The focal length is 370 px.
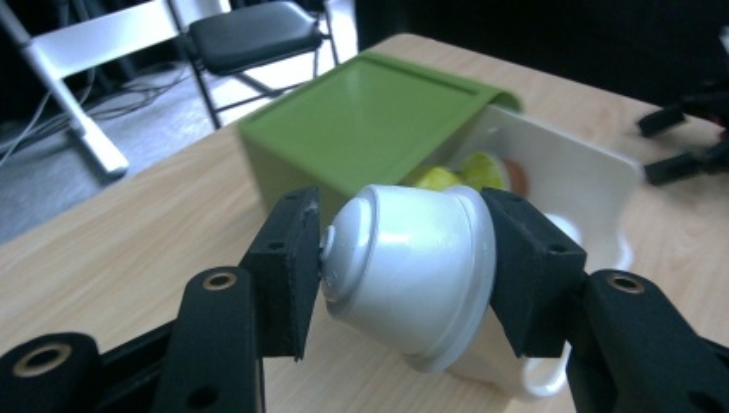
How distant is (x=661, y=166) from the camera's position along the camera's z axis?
0.344 m

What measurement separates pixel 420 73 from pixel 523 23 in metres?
0.609

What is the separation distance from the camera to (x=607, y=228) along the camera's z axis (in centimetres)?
25.2

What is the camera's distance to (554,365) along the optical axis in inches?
7.67

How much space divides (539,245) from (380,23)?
101.0 centimetres

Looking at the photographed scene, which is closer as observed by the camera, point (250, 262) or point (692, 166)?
point (250, 262)

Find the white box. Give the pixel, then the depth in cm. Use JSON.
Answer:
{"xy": [592, 172], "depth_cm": 24.3}

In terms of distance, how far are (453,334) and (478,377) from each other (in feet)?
0.575

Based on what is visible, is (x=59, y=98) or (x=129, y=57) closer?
(x=59, y=98)

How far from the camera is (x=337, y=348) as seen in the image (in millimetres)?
267

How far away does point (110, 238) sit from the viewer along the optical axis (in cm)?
35.3

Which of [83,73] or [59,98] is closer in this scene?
[59,98]

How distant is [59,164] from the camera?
1384 mm

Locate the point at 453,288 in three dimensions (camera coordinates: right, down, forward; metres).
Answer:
(0.020, 0.019, 0.086)

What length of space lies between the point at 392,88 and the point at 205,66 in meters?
0.981

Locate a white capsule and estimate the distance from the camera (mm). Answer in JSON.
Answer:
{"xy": [410, 262], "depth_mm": 84}

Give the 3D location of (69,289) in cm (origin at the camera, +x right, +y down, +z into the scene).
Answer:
(-25.1, 7.1, 31.5)

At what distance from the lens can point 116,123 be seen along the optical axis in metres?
1.534

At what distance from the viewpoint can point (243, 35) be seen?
1121 millimetres
